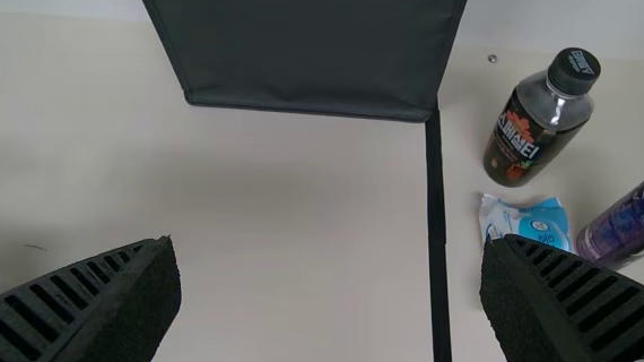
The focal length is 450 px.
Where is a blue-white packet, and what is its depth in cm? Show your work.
Location: (527, 221)
Edges: (479, 220), (569, 225)
Apparent span = sqrt((569 - 479)^2 + (225 - 220)^2) = 90 px
True span: about 8.7 cm
Distance = focal length * true span / apparent span = 450 * 8.7 / 90 = 43.5 cm
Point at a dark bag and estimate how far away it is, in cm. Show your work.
Location: (306, 51)
Edges: (158, 36), (454, 36)
Apparent span = 454 - 158 = 296 px
True span: about 28.7 cm
Distance = focal length * true span / apparent span = 450 * 28.7 / 296 = 43.6 cm
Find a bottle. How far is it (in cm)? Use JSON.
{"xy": [536, 123], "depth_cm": 41.0}
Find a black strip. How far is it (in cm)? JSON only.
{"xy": [437, 289], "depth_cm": 45.1}
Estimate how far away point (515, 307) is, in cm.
9.2
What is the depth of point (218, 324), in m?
0.42
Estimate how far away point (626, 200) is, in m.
0.41
